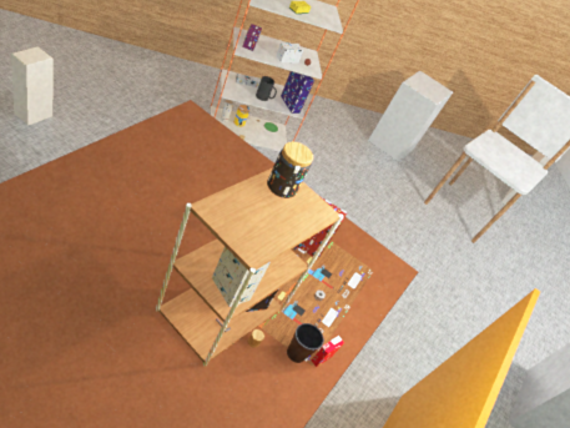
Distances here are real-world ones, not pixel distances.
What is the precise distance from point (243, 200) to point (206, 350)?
0.457 m

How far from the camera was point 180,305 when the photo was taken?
145.6 cm

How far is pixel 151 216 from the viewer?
5.490ft

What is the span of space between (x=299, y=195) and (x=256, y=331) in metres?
0.426

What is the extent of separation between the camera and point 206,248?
1360 mm

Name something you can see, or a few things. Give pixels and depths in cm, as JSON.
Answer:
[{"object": "jar", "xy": [289, 170], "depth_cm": 121.6}, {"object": "cup", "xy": [308, 340], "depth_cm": 149.1}]

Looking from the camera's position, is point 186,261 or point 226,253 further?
point 186,261

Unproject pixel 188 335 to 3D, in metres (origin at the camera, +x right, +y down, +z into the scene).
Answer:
(-0.271, 0.342, 1.397)

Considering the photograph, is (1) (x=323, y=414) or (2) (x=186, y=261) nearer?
(2) (x=186, y=261)

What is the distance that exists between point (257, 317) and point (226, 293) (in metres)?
0.305

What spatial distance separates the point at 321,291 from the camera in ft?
5.528

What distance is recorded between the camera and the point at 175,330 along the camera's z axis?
140.5 centimetres

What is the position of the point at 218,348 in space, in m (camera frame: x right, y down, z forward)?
(-0.186, 0.382, 1.401)

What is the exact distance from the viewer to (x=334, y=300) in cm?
170.6

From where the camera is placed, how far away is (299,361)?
1467 millimetres

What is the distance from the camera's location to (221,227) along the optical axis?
3.726 ft

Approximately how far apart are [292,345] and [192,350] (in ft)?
0.938
